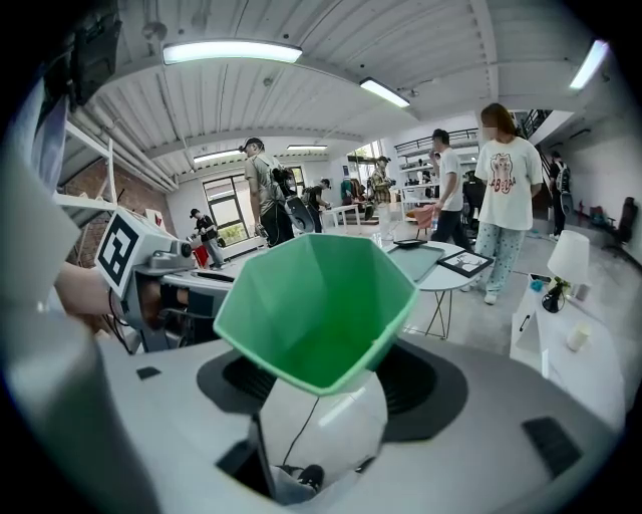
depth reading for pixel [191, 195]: 3.36 m
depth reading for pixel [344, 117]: 2.74 m
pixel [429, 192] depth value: 3.16 m
